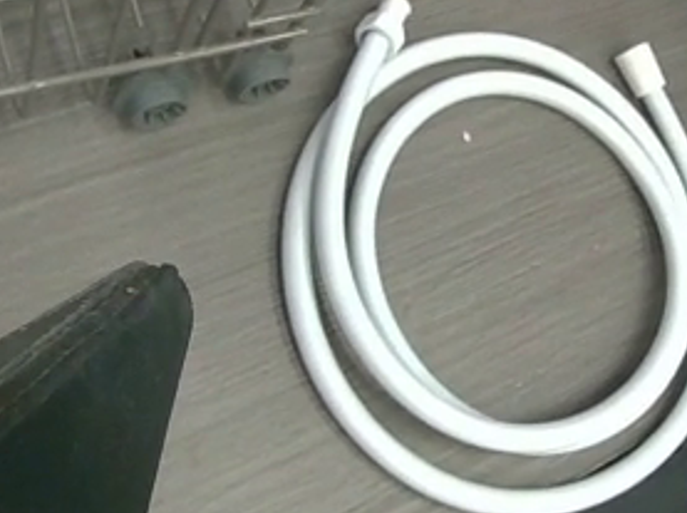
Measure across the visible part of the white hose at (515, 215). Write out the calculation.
True size ≈ 25.3 cm
Opposite edges: (456, 509), (549, 48)
Apparent size = sqrt((549 - 456)^2 + (509 - 48)^2) = 470 px
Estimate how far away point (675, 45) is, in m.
0.617
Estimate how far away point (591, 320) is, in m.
0.534
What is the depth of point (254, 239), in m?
0.464
